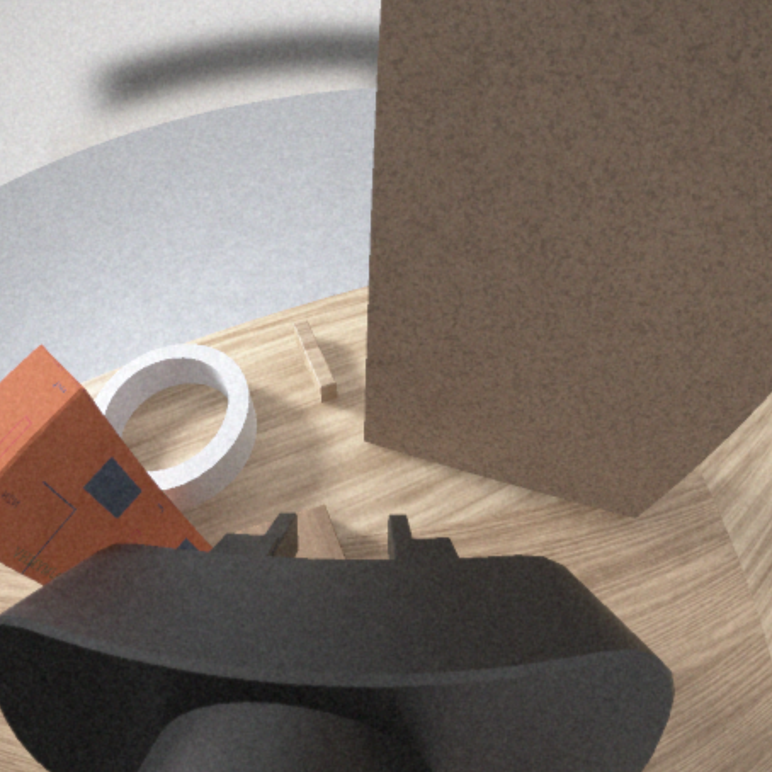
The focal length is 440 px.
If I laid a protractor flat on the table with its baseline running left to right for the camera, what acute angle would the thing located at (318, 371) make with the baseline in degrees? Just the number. 66
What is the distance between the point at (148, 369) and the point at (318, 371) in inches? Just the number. 4.1
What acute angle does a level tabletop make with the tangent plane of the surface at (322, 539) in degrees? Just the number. 0
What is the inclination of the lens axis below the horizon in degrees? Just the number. 51
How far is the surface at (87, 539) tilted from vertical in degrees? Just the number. 0
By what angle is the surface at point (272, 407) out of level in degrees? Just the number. 0
